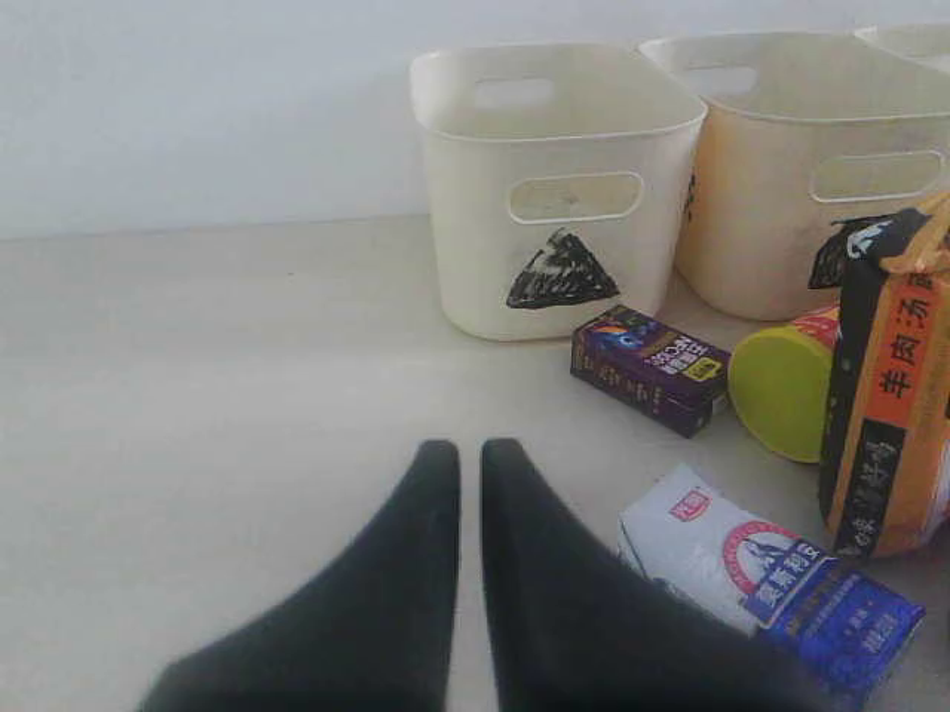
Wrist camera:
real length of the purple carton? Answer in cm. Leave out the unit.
9.2
